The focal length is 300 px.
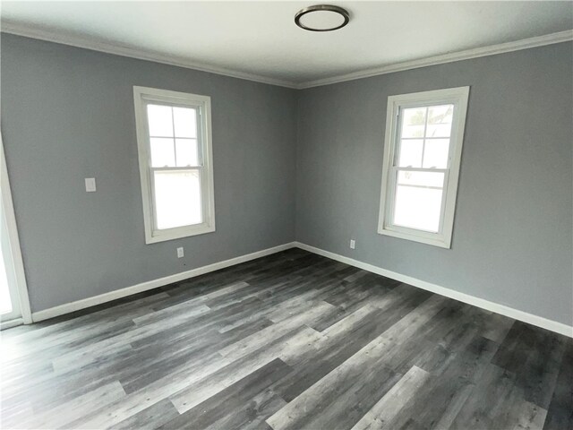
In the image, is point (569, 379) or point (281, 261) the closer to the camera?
point (569, 379)

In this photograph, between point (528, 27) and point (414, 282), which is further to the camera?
point (414, 282)

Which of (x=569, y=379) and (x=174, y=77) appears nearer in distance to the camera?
(x=569, y=379)

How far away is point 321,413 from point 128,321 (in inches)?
75.4

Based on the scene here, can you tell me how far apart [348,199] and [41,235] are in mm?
3370

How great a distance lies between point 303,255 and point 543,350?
285cm

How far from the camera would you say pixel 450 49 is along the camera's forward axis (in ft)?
9.11

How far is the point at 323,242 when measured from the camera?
14.7ft

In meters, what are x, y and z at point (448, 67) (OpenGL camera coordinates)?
(1.62, 1.48, -2.97)

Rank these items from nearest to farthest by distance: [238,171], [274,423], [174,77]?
[274,423]
[174,77]
[238,171]

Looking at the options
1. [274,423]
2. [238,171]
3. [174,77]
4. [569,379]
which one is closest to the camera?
[274,423]

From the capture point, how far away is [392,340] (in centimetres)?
250

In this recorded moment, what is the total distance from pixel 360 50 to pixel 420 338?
269cm

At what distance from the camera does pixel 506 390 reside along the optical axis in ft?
6.52

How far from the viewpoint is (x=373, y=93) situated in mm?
3578

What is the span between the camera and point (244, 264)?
4145mm

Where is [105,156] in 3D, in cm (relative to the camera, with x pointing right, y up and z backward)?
(-175, 57, -285)

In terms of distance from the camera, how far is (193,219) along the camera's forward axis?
365 centimetres

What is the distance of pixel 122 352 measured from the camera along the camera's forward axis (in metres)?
2.30

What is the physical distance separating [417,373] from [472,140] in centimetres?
219

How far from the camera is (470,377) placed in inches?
82.4

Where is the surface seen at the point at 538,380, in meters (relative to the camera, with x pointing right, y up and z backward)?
(1.77, -1.16, -2.07)

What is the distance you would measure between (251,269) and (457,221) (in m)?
2.52
